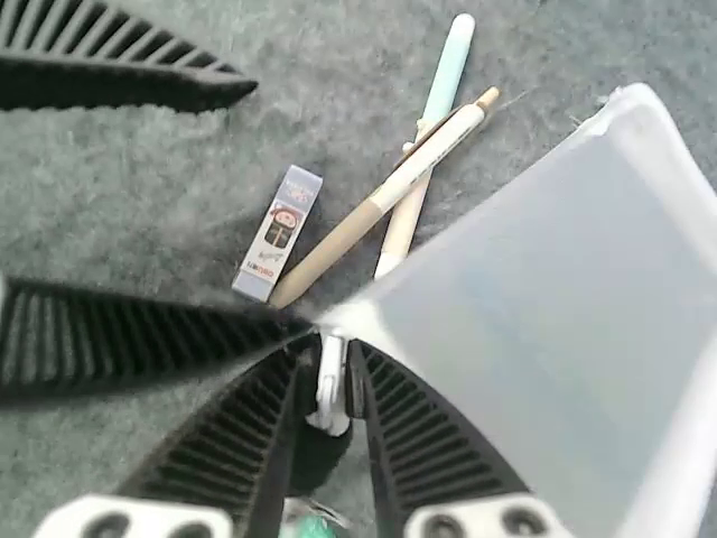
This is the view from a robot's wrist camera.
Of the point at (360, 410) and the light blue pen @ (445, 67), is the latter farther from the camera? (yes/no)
Yes
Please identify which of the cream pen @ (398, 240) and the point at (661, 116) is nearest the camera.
The cream pen @ (398, 240)
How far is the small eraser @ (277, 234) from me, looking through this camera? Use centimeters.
21.7 cm
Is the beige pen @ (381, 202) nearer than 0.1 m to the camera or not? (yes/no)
No
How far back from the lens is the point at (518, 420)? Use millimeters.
222 mm
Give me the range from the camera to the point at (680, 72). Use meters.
0.282 m
